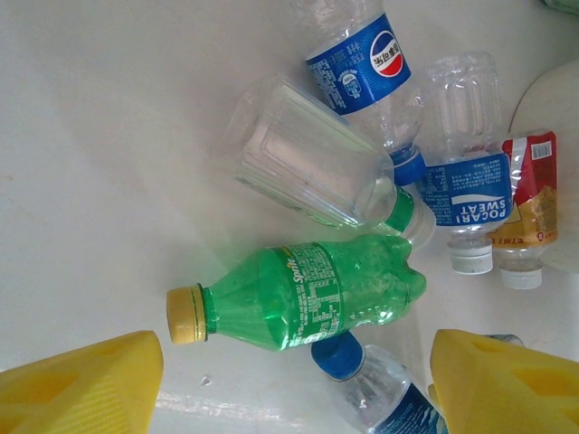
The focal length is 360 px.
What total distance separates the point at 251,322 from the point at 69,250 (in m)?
0.112

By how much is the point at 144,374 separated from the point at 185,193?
0.153 metres

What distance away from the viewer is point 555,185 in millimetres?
286

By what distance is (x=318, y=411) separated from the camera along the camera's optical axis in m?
0.270

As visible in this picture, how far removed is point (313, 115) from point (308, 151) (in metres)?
0.020

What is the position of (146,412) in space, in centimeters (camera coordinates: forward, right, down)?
(8.6, -3.5, 4.8)

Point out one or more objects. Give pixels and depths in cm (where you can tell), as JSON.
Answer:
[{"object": "red-labelled bottle", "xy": [530, 194], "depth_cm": 27.7}, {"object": "crumpled clear bottle", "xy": [308, 167]}, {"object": "green bottle", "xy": [308, 294], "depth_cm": 19.6}, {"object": "white-capped bottle", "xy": [470, 194], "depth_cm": 24.9}, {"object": "blue-labelled bottle", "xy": [357, 59], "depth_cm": 21.1}]

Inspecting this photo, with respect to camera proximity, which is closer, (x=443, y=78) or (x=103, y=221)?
(x=103, y=221)

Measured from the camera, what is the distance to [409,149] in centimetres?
25.6

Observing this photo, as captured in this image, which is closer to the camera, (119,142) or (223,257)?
(119,142)

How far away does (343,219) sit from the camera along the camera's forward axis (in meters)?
0.221

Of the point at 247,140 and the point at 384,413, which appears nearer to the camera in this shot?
the point at 247,140

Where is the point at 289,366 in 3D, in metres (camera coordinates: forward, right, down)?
(0.259, 0.000, 0.110)

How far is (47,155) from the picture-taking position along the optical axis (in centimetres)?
19.6

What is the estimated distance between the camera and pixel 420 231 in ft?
0.829

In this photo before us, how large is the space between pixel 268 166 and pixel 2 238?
0.148m

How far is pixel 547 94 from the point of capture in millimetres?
324

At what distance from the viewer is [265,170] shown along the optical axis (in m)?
0.188
